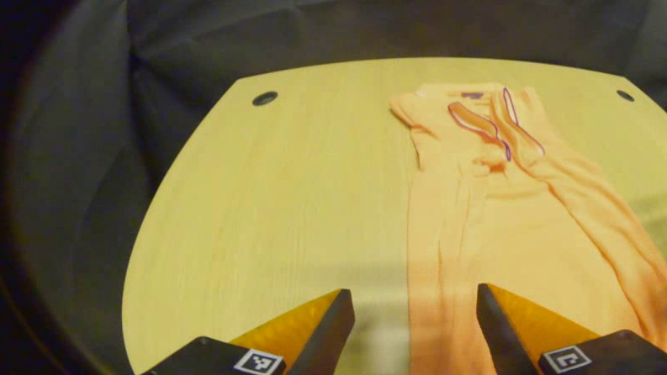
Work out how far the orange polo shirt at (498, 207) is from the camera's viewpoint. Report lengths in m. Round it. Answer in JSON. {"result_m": 0.24}
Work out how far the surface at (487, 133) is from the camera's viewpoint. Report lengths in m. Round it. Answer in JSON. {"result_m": 0.32}
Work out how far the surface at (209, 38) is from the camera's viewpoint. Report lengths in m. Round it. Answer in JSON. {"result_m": 0.61}
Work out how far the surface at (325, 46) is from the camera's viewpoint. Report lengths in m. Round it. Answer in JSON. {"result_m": 0.59}
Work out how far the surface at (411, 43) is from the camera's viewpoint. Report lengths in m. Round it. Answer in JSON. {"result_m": 0.55}
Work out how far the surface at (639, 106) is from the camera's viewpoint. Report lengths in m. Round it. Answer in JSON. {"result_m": 0.29}
